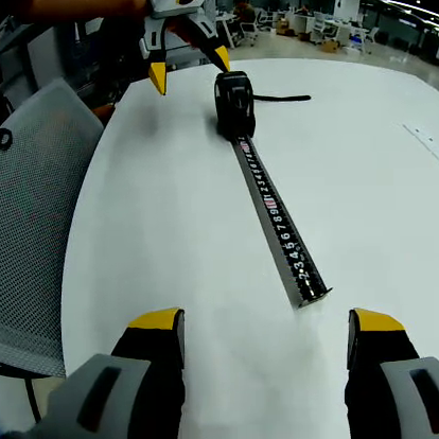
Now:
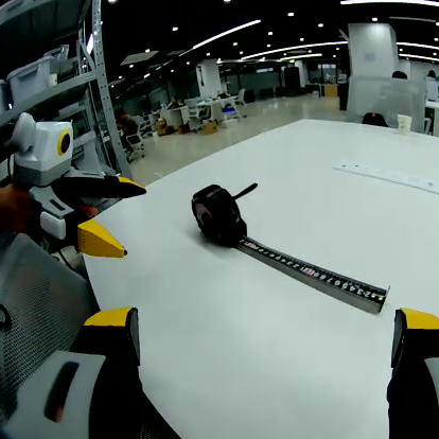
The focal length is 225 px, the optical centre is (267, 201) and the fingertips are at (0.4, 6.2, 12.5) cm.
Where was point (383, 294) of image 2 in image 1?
[320, 291]
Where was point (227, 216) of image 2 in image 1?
[235, 107]
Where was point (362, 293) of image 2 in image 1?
[299, 269]
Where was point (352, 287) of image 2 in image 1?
[295, 254]
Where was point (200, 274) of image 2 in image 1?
[183, 150]
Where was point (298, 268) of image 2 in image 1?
[263, 193]
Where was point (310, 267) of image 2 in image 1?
[275, 200]
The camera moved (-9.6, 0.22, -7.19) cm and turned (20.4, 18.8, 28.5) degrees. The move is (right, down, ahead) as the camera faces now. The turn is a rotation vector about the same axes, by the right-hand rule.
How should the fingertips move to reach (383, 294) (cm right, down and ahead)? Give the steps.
Match in image 1: (320, 291)
Lens distortion: too large to triangulate
Estimated depth: about 21.4 cm
Right of the camera: about 13.0 cm
Down from the camera: about 10.4 cm
From the fingertips = (right, down, depth) - fingertips = (13.0, 10.4, 21.4) - (0.4, 6.2, 12.5) = (12.6, 4.2, 8.9) cm
Between the fingers? no
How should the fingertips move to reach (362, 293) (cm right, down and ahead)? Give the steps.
Match in image 1: (299, 269)
Lens distortion: too large to triangulate
Estimated depth: about 22.3 cm
Right of the camera: about 10.6 cm
Down from the camera: about 10.4 cm
From the fingertips = (right, down, depth) - fingertips = (10.6, 10.4, 22.3) - (0.4, 6.2, 12.5) = (10.2, 4.2, 9.8) cm
Between the fingers? no
